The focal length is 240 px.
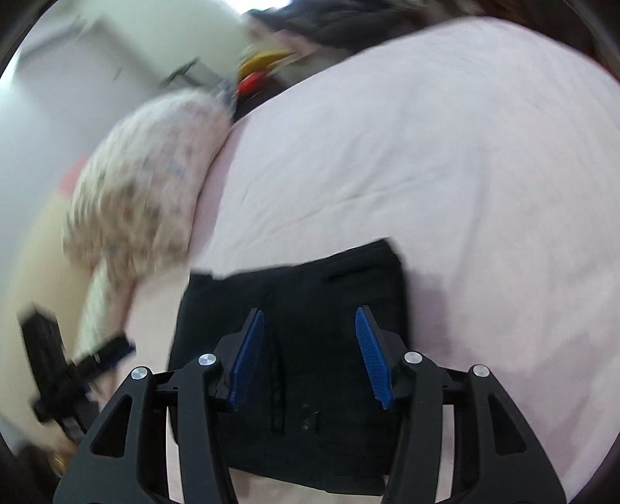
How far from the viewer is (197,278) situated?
0.305 m

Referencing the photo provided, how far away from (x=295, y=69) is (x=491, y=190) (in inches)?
74.70

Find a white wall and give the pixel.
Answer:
[50,128]

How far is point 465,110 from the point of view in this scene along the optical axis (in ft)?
0.778

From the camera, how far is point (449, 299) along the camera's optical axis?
17.0cm

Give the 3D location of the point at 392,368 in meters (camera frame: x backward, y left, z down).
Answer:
(-0.073, -0.029, 0.041)

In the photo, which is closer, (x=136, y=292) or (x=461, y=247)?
(x=461, y=247)

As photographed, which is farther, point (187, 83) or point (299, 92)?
point (187, 83)

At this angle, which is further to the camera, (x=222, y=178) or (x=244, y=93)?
(x=244, y=93)

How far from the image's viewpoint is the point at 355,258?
17.3 centimetres

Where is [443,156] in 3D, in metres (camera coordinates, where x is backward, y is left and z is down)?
(-0.234, -0.159, -0.113)

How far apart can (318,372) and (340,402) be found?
0.028 metres

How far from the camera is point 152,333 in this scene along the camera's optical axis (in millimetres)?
428

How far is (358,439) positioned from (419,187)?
243 mm

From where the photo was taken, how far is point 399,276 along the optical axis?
15.1 cm

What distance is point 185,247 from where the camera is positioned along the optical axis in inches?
18.70

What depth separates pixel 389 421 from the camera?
11.5 centimetres

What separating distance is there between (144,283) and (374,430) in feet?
2.335
